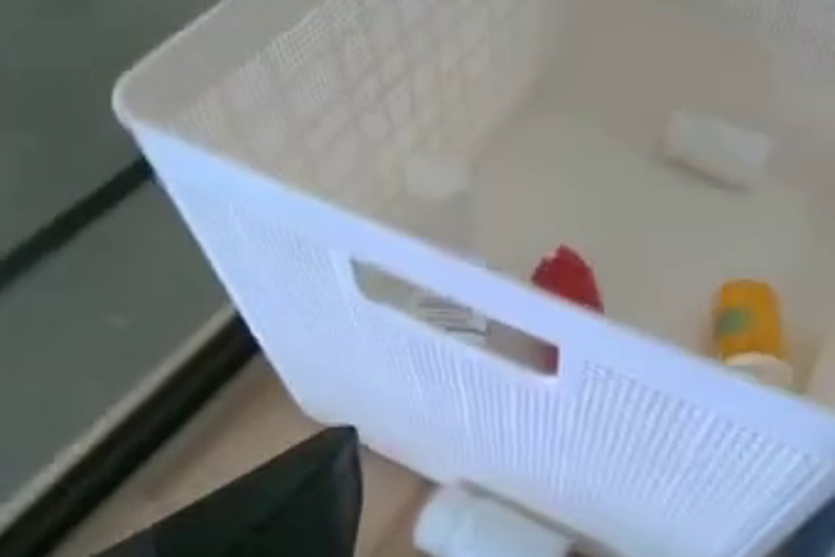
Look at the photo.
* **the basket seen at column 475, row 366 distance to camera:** 11 inches
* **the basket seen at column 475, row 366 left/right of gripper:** left
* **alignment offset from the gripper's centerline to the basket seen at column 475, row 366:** left: 1 inch, down: 2 inches
